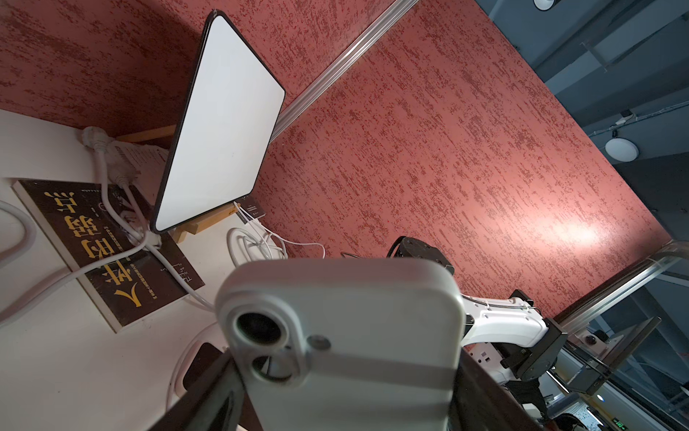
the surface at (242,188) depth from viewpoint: 64.3 cm.
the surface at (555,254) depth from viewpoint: 75.3 cm.
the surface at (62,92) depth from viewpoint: 36.8 cm.
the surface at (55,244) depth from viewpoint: 29.0 cm.
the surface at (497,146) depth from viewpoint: 75.8 cm.
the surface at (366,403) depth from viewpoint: 8.3 cm.
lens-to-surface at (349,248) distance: 83.4 cm.
